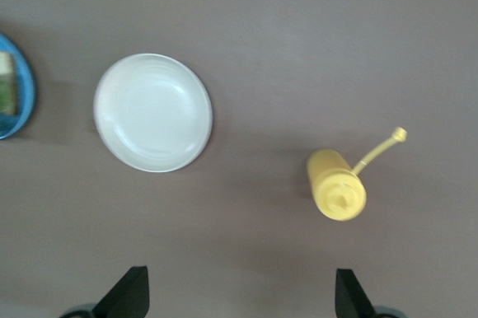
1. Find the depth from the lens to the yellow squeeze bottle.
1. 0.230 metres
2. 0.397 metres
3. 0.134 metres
2. 0.397 metres
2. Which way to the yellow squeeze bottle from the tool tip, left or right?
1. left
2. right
2. right
